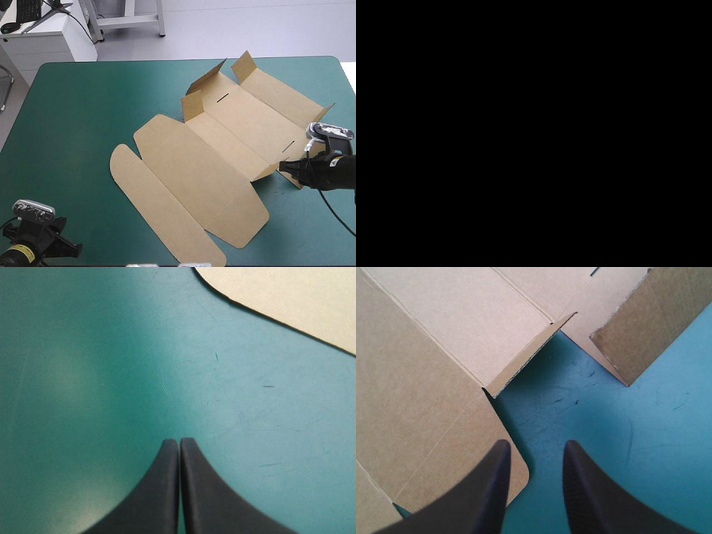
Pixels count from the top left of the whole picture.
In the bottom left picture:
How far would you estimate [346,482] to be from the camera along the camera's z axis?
206 millimetres

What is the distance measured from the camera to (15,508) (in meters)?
0.229

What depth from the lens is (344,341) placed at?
0.241 meters

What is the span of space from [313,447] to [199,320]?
0.491ft

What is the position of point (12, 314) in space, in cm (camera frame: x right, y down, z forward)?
(-17.6, -7.8, 30.0)

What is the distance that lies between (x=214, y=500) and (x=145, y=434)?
16.8cm

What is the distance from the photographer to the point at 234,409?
23.5 cm

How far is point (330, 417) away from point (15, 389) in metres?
0.282

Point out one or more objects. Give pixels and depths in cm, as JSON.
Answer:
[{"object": "box", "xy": [300, 294], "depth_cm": 26.2}]

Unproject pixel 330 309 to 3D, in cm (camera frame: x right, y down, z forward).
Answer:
(14.0, -7.0, 25.3)

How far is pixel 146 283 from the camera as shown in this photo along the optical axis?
0.290 m

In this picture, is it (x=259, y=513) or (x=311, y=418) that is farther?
(x=311, y=418)

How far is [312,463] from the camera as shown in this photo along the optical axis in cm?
21.3

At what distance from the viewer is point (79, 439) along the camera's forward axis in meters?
0.243

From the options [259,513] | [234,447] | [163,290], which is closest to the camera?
[259,513]

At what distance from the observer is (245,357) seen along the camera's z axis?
25.0 centimetres

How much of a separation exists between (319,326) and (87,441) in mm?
230

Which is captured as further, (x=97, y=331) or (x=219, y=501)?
(x=97, y=331)
